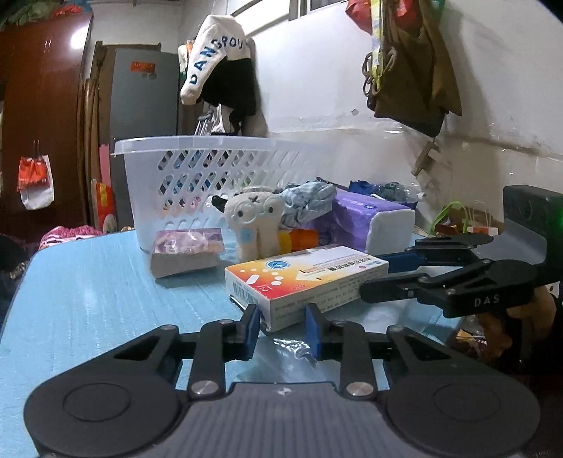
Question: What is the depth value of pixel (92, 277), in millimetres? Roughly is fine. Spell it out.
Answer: Two hundred fourteen millimetres.

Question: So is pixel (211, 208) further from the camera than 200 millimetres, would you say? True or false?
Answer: True.

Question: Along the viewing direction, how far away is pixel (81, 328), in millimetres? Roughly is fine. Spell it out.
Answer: One hundred forty-seven millimetres.

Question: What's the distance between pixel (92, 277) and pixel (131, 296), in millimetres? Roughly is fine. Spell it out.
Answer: Sixty-seven millimetres.

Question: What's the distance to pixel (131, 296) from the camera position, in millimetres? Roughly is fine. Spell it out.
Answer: One hundred ninety-seven millimetres.

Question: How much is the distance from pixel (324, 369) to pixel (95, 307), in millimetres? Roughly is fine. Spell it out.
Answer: One hundred eighty-two millimetres.

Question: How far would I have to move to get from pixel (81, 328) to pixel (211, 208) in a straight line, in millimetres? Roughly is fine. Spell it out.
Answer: One hundred ninety-six millimetres.

